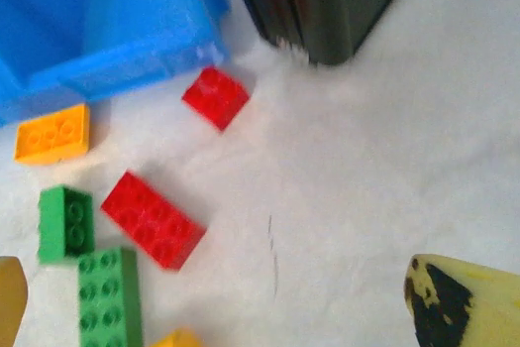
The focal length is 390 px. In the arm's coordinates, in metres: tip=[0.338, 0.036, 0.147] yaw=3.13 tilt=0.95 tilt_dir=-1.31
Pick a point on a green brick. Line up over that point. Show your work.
Green brick: pixel (110, 323)
Spot straight below the gripper: (301, 295)
Offset right in the image ~ -0.107 m
Offset up in the image ~ -0.013 m
Image right, in the arm's axes = (cos(yaw), sin(yaw)) = (cos(3.13), sin(3.13)) = (-1.000, 0.012)
Image up, in the arm's axes = (-sin(yaw), cos(yaw)) = (-0.012, -1.000)
Move = offset right * image right + offset up * image up = -0.107 * (-1.000, 0.012) + (-0.013) * (-0.012, -1.000) = (0.107, 0.012) m
Target = tip + move = (0.338, 0.036) + (0.107, 0.012) = (0.445, 0.048) m
Distance to move = sqrt(0.107**2 + 0.012**2) = 0.108 m
Lined up before moving (within 0.02 m)? 0.108 >= 0.02, so no
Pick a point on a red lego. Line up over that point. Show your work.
Red lego: pixel (148, 217)
Spot straight below the gripper: (301, 295)
Offset right in the image ~ -0.086 m
Offset up in the image ~ 0.045 m
Image right, in the arm's axes = (cos(yaw), sin(yaw)) = (cos(3.13), sin(3.13)) = (-1.000, 0.012)
Image up, in the arm's axes = (-sin(yaw), cos(yaw)) = (-0.012, -1.000)
Move = offset right * image right + offset up * image up = -0.086 * (-1.000, 0.012) + 0.045 * (-0.012, -1.000) = (0.085, -0.046) m
Target = tip + move = (0.338, 0.036) + (0.085, -0.046) = (0.423, -0.010) m
Distance to move = sqrt(0.085**2 + (-0.046)**2) = 0.097 m
Lined up before moving (within 0.02 m)? 0.097 >= 0.02, so no
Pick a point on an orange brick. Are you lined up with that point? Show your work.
Orange brick: pixel (55, 137)
Spot straight below the gripper: (301, 295)
Offset right in the image ~ -0.167 m
Offset up in the image ~ 0.111 m
Image right, in the arm's axes = (cos(yaw), sin(yaw)) = (cos(3.13), sin(3.13)) = (-1.000, 0.012)
Image up, in the arm's axes = (-sin(yaw), cos(yaw)) = (-0.012, -1.000)
Move = offset right * image right + offset up * image up = -0.167 * (-1.000, 0.012) + 0.111 * (-0.012, -1.000) = (0.166, -0.113) m
Target = tip + move = (0.338, 0.036) + (0.166, -0.113) = (0.504, -0.077) m
Distance to move = sqrt(0.166**2 + (-0.113)**2) = 0.201 m
Lined up (within 0.02 m)? 0.201 >= 0.02, so no
